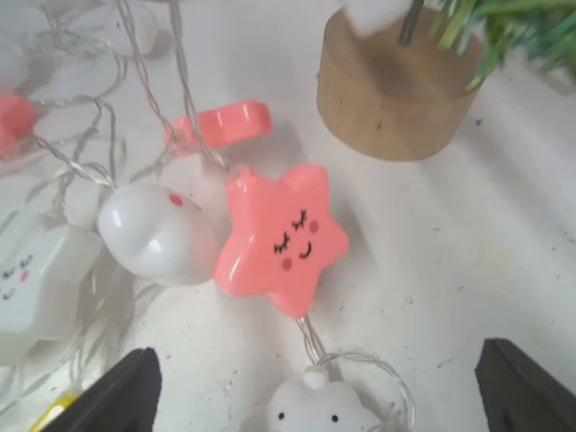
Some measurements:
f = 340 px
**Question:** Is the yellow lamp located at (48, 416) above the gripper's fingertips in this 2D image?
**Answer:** No.

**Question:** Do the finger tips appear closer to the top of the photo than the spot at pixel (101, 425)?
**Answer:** Yes.

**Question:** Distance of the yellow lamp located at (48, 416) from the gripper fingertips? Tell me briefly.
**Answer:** 5.5 centimeters away.

